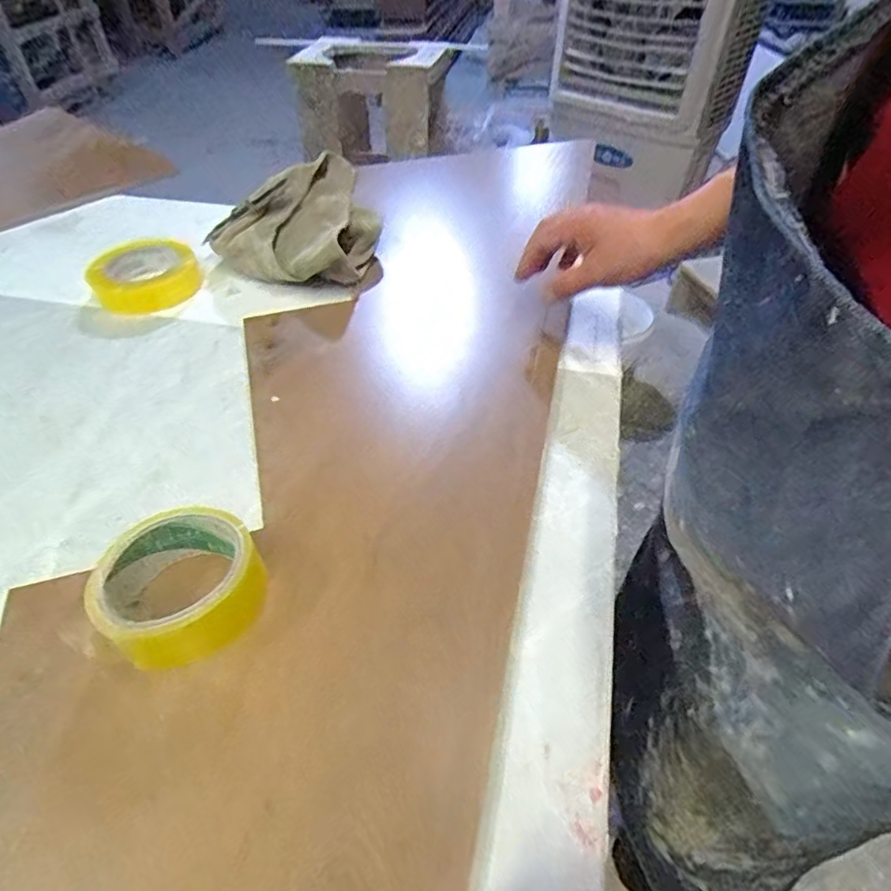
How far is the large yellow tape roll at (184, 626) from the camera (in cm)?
36.6
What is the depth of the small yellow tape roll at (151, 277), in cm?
67.4
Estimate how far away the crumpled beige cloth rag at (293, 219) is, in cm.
68.2
